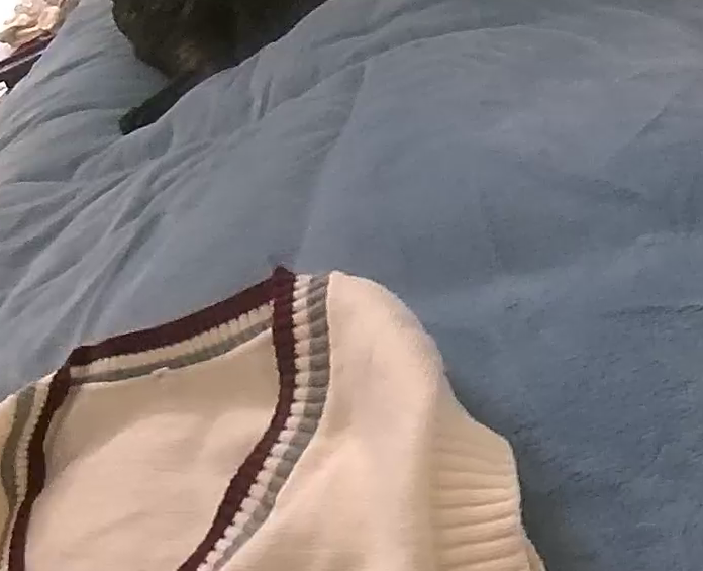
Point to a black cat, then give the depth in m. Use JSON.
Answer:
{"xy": [236, 10], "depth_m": 0.848}

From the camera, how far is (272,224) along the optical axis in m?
0.422

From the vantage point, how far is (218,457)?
28.2cm

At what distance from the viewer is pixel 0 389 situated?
44.3 cm

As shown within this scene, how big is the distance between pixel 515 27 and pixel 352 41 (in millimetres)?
155

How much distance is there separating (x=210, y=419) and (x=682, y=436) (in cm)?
18.8

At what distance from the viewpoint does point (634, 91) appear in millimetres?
354

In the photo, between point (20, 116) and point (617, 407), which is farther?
point (20, 116)

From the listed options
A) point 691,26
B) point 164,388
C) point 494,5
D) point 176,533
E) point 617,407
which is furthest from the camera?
point 494,5

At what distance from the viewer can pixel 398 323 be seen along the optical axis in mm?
244

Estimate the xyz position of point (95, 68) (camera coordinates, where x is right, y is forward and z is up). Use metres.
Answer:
(-0.339, 0.908, 0.289)

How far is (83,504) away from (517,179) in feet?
0.792

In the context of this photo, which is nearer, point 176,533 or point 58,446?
point 176,533

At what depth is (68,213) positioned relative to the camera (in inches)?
25.17

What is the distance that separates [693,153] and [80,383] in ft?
0.955

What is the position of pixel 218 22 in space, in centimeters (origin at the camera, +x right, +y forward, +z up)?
(-16.8, 85.4, 31.7)

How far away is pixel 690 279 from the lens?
0.234 metres

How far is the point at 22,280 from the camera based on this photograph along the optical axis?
0.572 meters

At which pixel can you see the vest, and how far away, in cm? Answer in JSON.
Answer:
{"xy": [196, 480], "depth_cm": 27.8}
